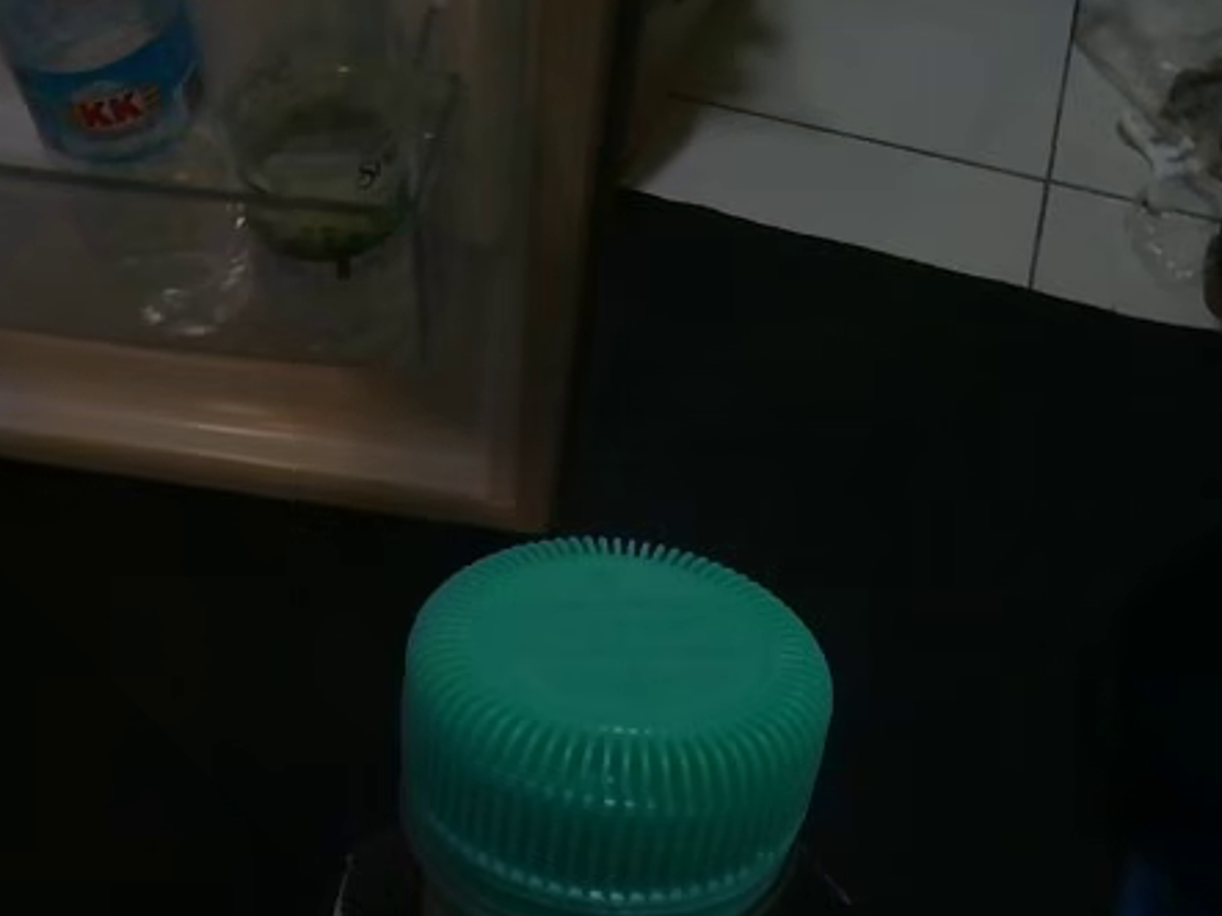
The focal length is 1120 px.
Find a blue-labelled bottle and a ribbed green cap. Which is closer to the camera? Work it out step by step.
Blue-labelled bottle: at (86, 51), depth ≈ 31.9 cm
Ribbed green cap: at (619, 738), depth ≈ 6.5 cm
Comparison: 6.5 < 31.9
Answer: ribbed green cap
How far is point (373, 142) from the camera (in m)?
0.36
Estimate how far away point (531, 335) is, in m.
0.50
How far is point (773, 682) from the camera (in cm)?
7.1
